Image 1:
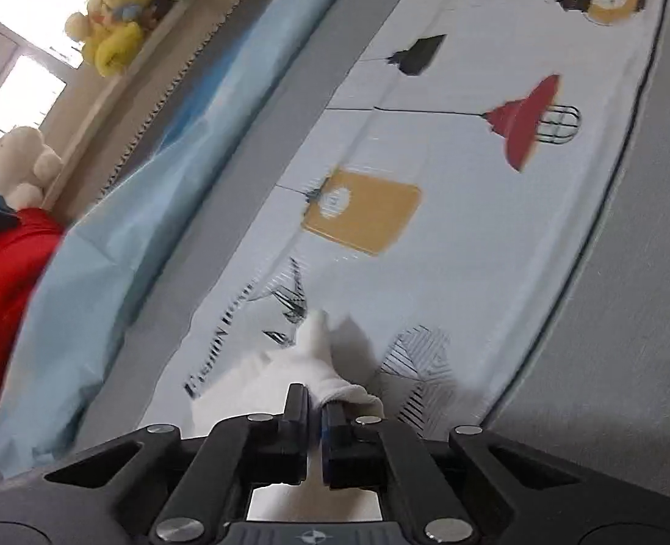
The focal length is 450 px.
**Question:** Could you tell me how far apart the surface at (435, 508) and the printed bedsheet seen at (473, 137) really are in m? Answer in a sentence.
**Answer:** The printed bedsheet seen at (473, 137) lies at a distance from the surface at (435, 508) of about 0.273 m.

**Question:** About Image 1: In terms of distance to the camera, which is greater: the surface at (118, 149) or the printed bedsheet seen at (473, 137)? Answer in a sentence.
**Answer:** As for the surface at (118, 149) and the printed bedsheet seen at (473, 137), the farther away is the surface at (118, 149).

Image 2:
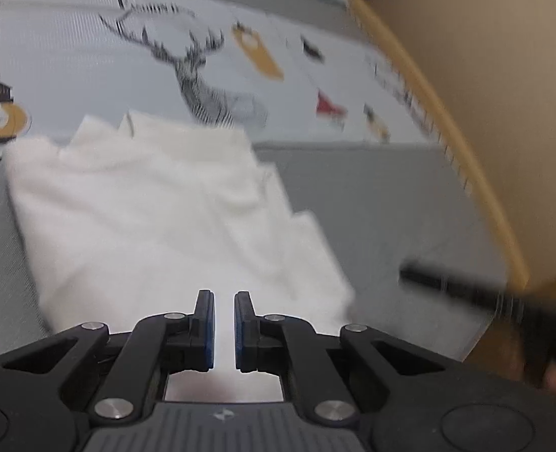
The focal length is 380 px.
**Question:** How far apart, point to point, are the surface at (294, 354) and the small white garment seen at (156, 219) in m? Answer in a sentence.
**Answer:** Taking depth into account, the surface at (294, 354) and the small white garment seen at (156, 219) are 0.195 m apart.

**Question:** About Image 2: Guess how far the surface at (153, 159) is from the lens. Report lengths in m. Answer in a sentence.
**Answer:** In camera coordinates, the surface at (153, 159) has a depth of 0.270 m.

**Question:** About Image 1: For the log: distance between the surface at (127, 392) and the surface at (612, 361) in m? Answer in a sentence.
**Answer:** A straight line from the surface at (127, 392) to the surface at (612, 361) would be 0.500 m long.

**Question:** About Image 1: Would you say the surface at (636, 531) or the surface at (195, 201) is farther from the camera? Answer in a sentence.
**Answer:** Of the surface at (636, 531) and the surface at (195, 201), the one with the larger depth is the surface at (195, 201).

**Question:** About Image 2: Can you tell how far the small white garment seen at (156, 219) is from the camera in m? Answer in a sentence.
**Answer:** The small white garment seen at (156, 219) lies at roughly 0.254 m from the camera.

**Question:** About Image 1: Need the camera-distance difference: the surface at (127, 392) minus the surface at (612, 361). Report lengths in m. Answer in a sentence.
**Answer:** The surface at (127, 392) sits deeper in the scene than the surface at (612, 361), by 0.321 m.

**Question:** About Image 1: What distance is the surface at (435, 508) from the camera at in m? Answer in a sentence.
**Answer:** The photo places the surface at (435, 508) at a depth of 0.061 m.

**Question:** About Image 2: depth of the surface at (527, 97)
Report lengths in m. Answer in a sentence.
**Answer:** Relative to the camera, the surface at (527, 97) sits at a depth of 0.976 m.

